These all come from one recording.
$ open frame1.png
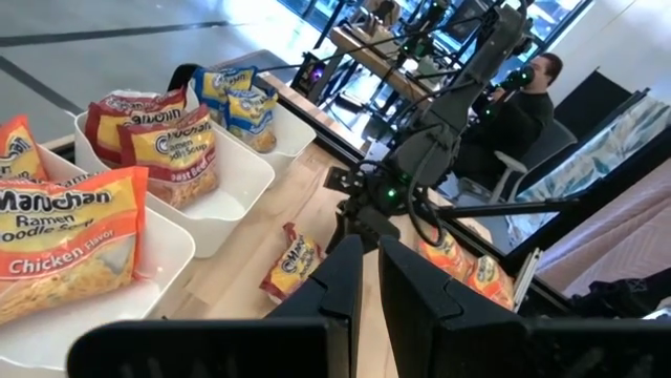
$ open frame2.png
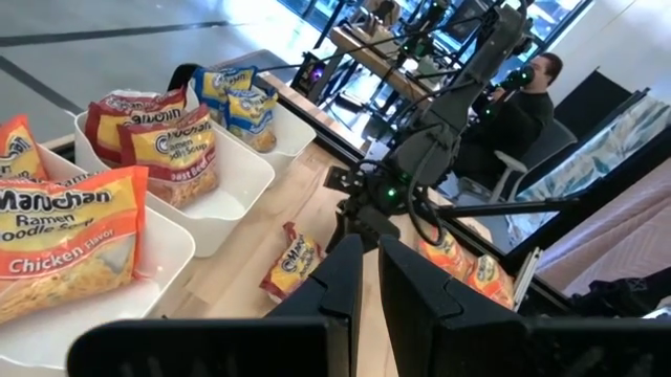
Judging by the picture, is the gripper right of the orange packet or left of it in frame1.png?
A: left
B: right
B
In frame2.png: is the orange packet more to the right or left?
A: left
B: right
A
